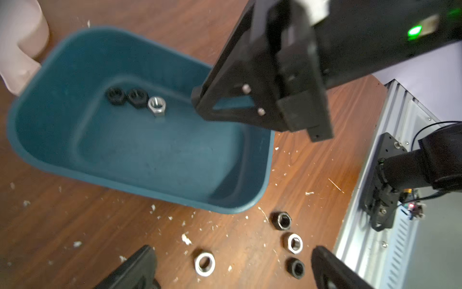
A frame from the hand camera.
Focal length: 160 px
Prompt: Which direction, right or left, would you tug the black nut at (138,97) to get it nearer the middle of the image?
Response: Right.

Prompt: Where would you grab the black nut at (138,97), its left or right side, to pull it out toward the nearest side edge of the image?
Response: Left.

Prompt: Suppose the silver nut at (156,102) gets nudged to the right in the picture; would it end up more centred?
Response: Yes.

